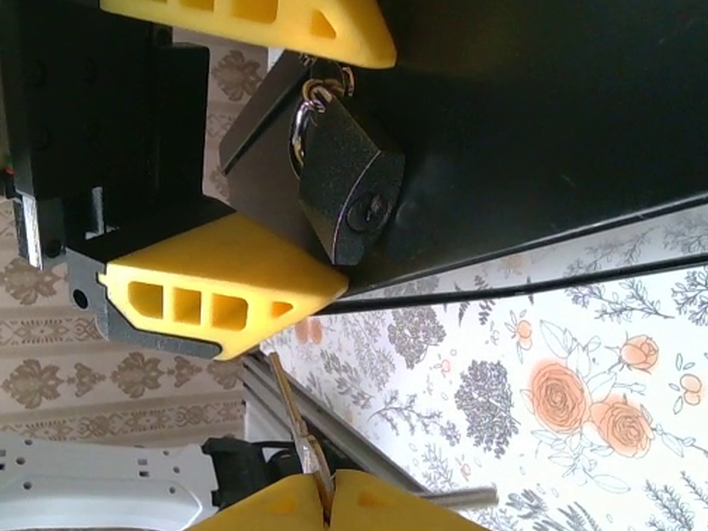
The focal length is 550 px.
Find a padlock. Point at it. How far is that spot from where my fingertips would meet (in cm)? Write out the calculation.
Where the fingertips would meet: at (324, 500), depth ≈ 9.3 cm
Padlock: at (349, 165), depth ≈ 13.1 cm
Ahead = object depth - fingertip depth = 13.1 - 9.3 = 3.8 cm
Right of the fingertips ≈ 0.6 cm
Down from the fingertips ≈ -6.6 cm
Straight-line distance = √(ahead² + right² + down²) = √(3.8² + 0.6² + (-6.6)²) = 7.6 cm
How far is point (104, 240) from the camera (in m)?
0.160
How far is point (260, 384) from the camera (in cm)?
76.9
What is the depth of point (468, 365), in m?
0.371
